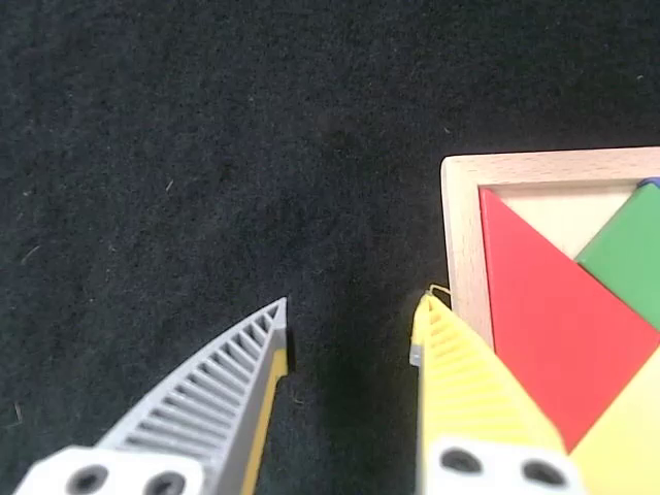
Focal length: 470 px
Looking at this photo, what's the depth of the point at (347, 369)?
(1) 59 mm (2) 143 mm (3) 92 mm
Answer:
2
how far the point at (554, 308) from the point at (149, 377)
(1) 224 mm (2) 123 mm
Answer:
2
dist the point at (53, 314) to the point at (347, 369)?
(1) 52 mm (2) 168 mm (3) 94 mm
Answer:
3
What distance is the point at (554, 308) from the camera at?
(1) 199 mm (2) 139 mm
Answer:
2
